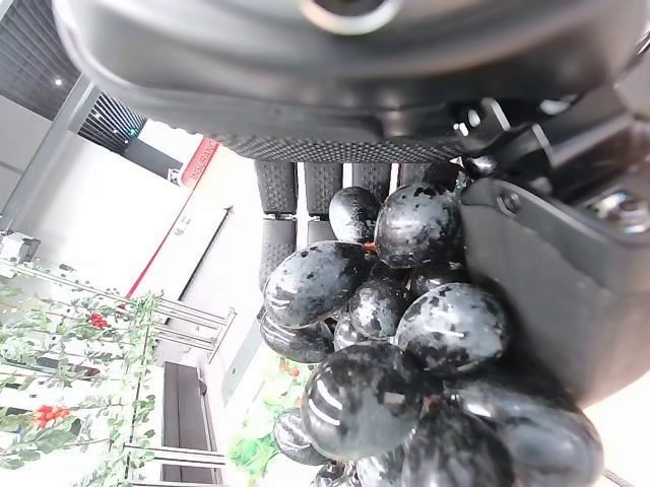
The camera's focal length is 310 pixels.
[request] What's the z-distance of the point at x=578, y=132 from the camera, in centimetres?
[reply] ~5.3 centimetres.
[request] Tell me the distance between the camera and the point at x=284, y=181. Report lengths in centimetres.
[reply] ~11.2 centimetres.
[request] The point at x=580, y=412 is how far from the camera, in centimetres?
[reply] ~6.7 centimetres.
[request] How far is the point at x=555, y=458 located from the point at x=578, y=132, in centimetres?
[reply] ~6.5 centimetres.
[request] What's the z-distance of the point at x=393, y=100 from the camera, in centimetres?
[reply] ~5.6 centimetres.
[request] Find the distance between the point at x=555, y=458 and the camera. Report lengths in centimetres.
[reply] ~6.5 centimetres.
